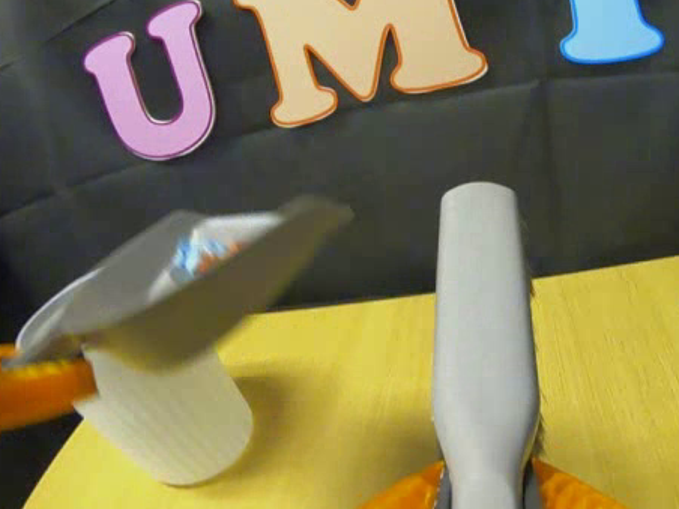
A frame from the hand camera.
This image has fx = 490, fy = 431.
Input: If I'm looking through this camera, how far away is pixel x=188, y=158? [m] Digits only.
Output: 0.765
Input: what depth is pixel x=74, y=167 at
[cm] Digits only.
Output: 78.5
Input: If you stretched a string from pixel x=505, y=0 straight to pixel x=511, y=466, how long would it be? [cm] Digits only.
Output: 66.1
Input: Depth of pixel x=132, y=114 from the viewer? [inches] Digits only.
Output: 28.9
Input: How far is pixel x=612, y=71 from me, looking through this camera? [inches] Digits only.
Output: 21.8
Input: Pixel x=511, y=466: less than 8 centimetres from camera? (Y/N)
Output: N
